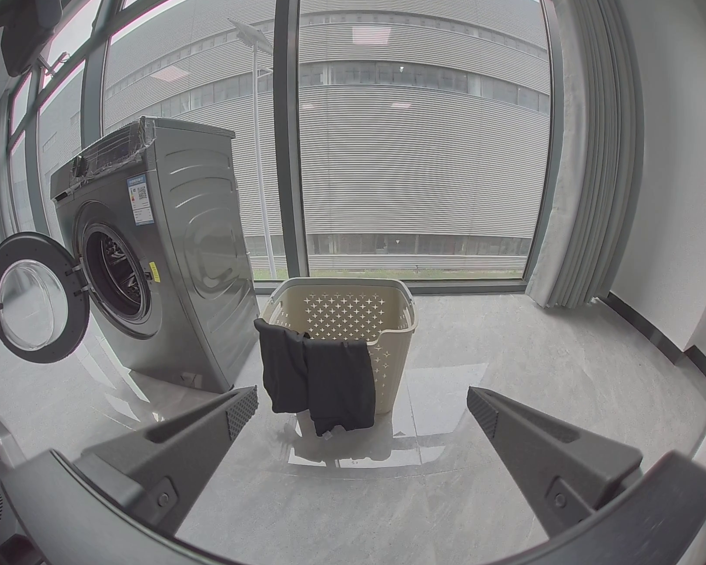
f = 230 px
**Estimate the camera's range to the surface at x=496, y=243. Give it in centimeters. Answer in JSON.**
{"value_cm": 123.5}

**Identify the one closer to the camera: the surface at x=330, y=213 or the surface at x=493, y=330. Answer in JSON.**
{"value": "surface at x=493, y=330"}

**How far from the camera would you say the surface at x=450, y=258 is (centimeters)? Answer in JSON.**
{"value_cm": 128.5}

**What's the z-distance of the surface at x=389, y=415 from the camera (centimeters)? Answer in JSON.**
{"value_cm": 63.5}

**ok so the surface at x=447, y=358 and the surface at x=266, y=284, which one is further away from the camera in this shot
Answer in JSON.**
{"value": "surface at x=266, y=284"}

**Could you tell me how far apart the surface at x=389, y=415 and the surface at x=493, y=330 really are (centimeters)? Answer in JSON.**
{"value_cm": 67.5}

**Estimate the true distance between the surface at x=496, y=243 and the surface at x=447, y=358. Give it in centimeters. Answer in JSON.**
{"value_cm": 83.7}

